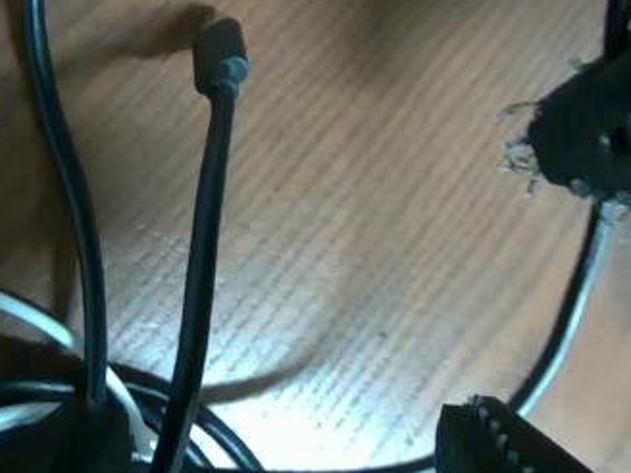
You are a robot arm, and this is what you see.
Prompt: What forward advance puts the fingertips level with the small connector? Report lengths in cm. Round it.
Response: 7 cm

Prompt: To point the jaws dead-on at the small connector, how much should they move horizontally and vertically in the tool frame? Report lengths in cm. Round it.
Response: left by 1 cm, up by 4 cm

